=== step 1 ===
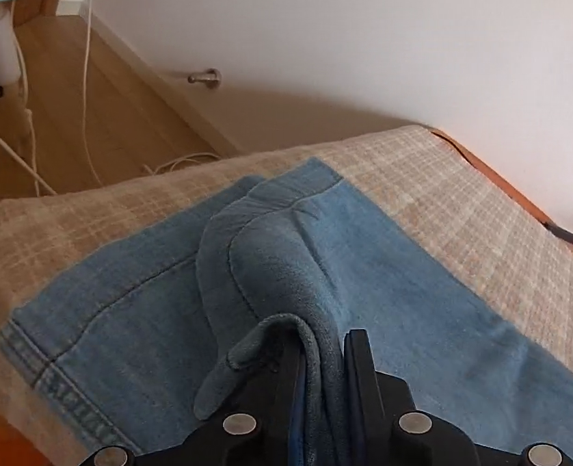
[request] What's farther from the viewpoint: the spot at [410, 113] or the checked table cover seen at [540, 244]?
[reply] spot at [410, 113]
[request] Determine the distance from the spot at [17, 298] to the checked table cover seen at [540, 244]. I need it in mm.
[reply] 528
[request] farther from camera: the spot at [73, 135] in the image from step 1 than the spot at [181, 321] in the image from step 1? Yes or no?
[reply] Yes.
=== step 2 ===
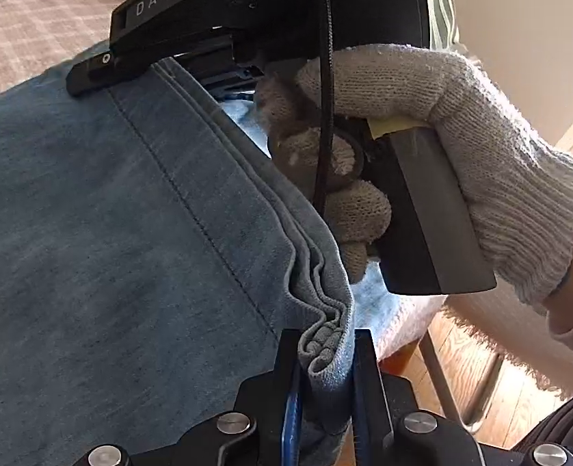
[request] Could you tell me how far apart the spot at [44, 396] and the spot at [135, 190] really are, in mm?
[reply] 94
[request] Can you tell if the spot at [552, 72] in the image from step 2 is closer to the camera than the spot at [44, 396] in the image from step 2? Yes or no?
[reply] No.
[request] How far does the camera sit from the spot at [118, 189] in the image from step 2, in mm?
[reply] 178
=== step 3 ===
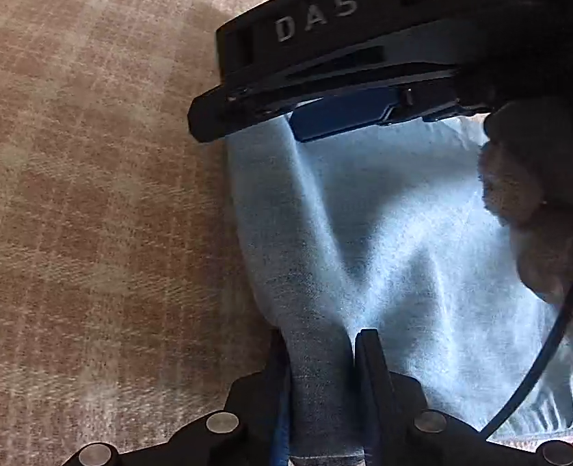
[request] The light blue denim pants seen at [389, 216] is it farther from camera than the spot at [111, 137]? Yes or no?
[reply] Yes.
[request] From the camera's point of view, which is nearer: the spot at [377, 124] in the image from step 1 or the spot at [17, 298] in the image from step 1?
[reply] spot at [17, 298] in the image from step 1
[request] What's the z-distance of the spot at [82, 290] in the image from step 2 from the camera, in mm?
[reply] 153
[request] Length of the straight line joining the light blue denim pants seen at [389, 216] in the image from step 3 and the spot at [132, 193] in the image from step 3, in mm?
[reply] 103
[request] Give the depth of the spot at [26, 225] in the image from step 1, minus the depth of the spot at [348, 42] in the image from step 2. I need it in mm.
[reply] 37
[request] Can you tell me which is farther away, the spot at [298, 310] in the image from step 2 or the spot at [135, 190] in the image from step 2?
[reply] spot at [135, 190] in the image from step 2
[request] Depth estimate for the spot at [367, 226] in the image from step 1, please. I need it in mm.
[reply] 288
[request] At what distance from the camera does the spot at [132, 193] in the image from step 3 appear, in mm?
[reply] 137
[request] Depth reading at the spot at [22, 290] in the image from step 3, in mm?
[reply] 103
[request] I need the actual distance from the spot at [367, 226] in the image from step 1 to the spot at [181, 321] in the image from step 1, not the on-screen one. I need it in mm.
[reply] 161
